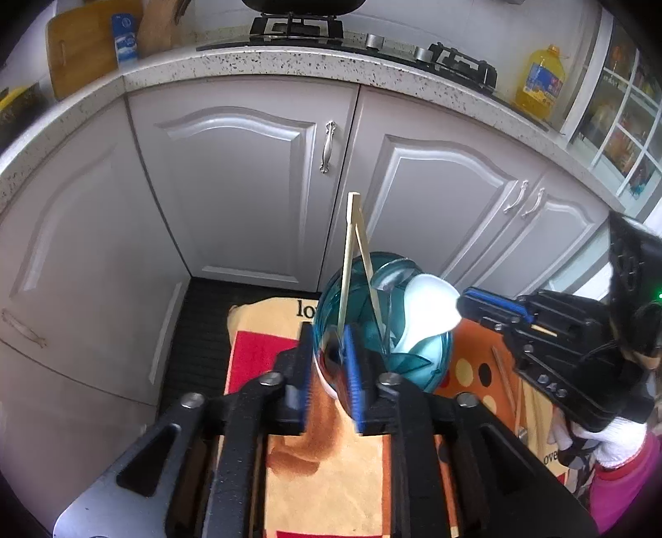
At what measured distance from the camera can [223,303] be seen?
2.687 ft

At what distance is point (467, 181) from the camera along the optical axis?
1.497ft

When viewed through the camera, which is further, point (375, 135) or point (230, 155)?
point (230, 155)

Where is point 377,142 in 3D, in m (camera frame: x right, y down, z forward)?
(0.091, -0.230, 0.411)

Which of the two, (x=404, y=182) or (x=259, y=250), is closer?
(x=404, y=182)

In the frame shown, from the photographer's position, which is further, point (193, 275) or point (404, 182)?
point (193, 275)

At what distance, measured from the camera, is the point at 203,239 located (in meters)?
0.655

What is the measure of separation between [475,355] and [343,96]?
0.450m

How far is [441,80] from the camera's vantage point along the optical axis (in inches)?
11.42

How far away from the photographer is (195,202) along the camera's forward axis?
21.33 inches

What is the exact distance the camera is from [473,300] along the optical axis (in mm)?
163

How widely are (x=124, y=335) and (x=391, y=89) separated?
0.723 metres

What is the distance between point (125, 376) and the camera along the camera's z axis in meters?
0.426

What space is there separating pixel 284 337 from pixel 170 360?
0.616 meters

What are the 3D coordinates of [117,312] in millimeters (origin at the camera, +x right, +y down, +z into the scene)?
(-462, 91, 417)

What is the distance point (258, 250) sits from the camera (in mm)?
686

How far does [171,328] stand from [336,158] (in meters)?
0.684

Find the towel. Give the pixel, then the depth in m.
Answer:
(327, 476), 0.215 m
